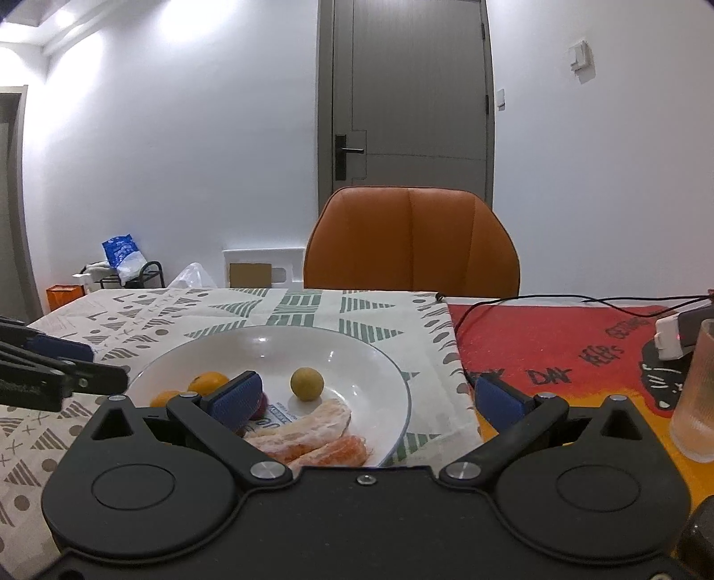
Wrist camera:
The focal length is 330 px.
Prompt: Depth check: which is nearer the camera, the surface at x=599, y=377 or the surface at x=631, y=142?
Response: surface at x=599, y=377

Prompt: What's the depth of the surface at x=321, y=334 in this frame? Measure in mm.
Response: 288

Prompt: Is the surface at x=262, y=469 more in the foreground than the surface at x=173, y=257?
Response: Yes.

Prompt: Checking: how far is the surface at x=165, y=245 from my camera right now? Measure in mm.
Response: 1706

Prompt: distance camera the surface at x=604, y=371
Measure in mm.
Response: 284

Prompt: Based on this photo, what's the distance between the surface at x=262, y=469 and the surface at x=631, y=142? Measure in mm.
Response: 901

